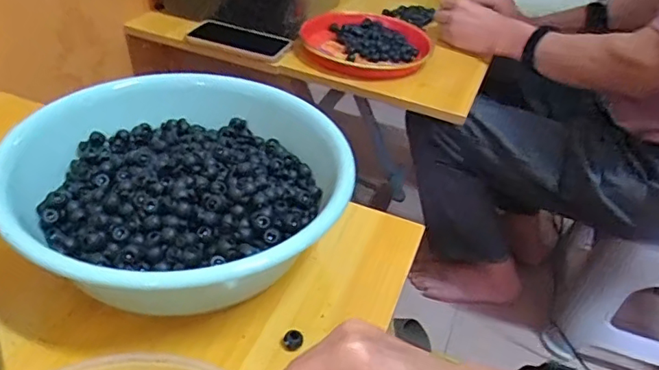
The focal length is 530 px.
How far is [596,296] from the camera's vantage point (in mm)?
970

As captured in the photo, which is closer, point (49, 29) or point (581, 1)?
point (49, 29)

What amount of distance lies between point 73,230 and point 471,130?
64.3cm

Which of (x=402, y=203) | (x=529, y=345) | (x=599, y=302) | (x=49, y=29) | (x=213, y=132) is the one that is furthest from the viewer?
(x=402, y=203)

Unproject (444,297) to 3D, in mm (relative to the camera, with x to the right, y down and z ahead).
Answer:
(241, 236, 1123)

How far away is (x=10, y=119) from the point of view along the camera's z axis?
0.658 meters

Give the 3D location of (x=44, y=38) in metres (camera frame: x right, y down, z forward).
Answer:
(-0.403, -0.208, 0.742)

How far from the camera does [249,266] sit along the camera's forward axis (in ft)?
1.219

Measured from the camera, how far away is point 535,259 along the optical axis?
1.107 m

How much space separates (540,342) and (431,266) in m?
0.252

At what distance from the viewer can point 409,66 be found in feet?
2.714

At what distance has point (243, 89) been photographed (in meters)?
0.579

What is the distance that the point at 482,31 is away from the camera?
887mm

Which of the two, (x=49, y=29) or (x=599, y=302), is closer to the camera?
(x=49, y=29)

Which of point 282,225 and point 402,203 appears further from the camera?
point 402,203

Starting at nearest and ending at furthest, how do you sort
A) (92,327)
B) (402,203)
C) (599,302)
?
(92,327) → (599,302) → (402,203)

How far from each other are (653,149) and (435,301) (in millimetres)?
500

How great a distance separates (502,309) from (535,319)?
67mm

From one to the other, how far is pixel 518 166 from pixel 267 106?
493 millimetres

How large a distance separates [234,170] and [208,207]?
0.055m

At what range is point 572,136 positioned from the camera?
875 millimetres

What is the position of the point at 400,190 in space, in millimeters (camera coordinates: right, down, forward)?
(179, 14, 1357)

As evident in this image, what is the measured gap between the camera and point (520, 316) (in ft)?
3.644
